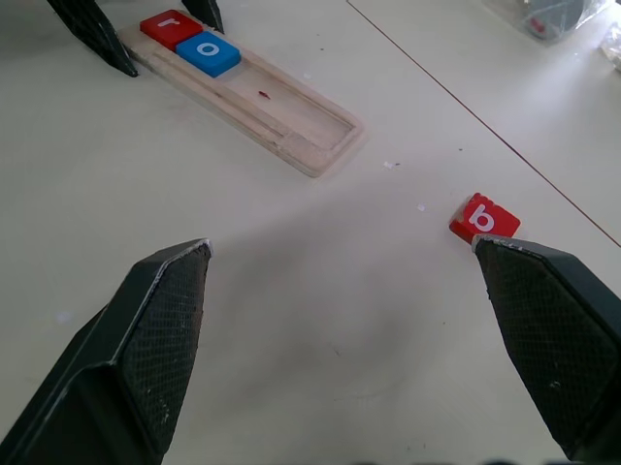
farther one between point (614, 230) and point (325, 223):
point (614, 230)
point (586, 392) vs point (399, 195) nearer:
point (586, 392)
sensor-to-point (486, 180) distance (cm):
25.1
